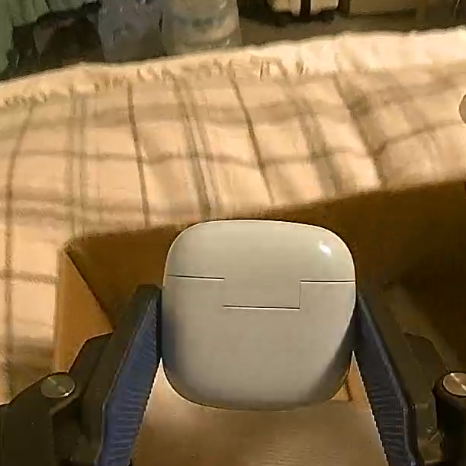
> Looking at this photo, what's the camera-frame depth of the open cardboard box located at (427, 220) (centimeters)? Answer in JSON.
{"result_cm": 21.6}
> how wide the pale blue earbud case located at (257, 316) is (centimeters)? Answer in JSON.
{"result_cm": 4.5}
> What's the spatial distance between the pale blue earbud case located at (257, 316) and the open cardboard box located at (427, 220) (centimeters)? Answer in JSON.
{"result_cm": 13.9}
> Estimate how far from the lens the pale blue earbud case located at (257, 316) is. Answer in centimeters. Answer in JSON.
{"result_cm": 10.5}
